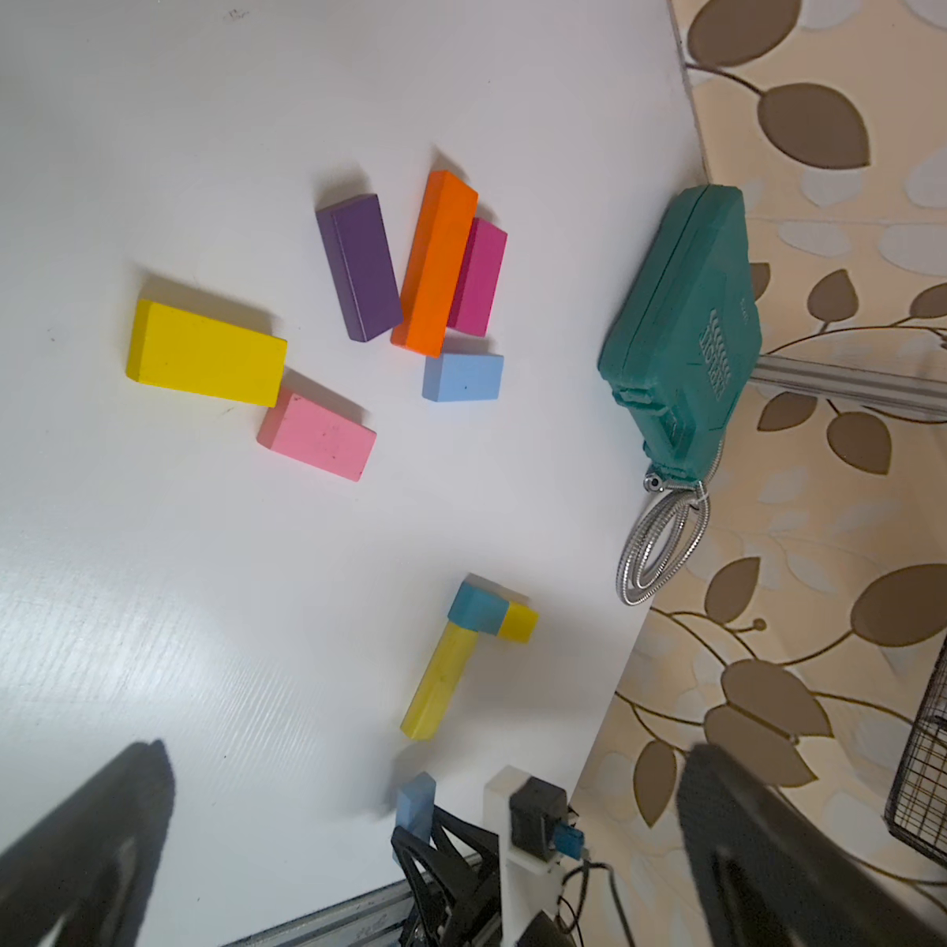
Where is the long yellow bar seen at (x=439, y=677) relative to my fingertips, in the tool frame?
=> right: 1.1 centimetres, down: 23.0 centimetres and forward: 23.6 centimetres
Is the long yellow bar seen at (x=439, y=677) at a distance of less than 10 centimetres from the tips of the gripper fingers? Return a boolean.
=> false
